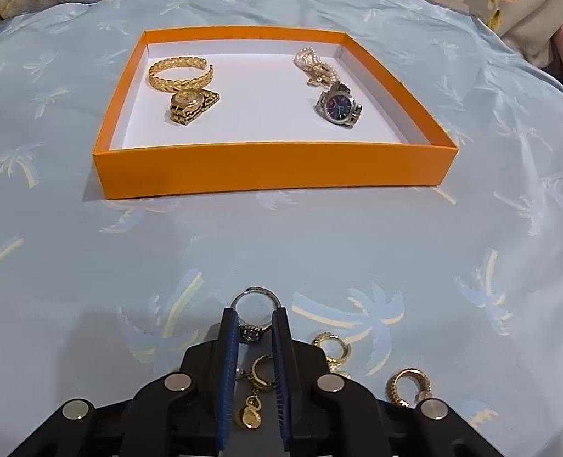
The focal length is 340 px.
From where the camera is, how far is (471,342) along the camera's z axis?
0.135 meters

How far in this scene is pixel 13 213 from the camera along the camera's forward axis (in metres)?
0.146

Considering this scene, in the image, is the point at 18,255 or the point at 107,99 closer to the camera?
the point at 18,255

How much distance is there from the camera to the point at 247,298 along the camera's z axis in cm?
13.8

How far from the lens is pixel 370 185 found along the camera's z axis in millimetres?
192

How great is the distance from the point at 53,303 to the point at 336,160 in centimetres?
15.4

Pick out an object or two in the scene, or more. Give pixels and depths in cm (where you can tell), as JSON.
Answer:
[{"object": "silver ring", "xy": [253, 307]}, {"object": "dangly gold earring", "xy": [259, 386], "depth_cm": 11.3}, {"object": "gold bangle", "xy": [181, 72]}, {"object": "orange box", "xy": [274, 170], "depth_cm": 17.0}, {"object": "watch", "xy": [338, 107], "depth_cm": 23.0}, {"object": "blue cloth", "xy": [35, 312], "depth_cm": 11.5}]

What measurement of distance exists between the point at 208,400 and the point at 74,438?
3.3 cm

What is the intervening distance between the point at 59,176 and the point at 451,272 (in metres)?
0.228

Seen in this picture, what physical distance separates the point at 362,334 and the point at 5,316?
158 millimetres

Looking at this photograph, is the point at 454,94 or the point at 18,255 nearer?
the point at 18,255

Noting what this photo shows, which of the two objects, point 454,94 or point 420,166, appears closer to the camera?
point 420,166

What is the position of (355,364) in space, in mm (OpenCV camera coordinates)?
(30, 54, 124)

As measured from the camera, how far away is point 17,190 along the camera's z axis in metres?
0.156

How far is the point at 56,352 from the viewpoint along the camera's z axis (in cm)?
10.6

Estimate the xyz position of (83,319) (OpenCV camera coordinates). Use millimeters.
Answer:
(-81, 38, 118)

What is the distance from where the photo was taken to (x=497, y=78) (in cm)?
39.7

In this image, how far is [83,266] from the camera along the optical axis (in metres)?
0.134
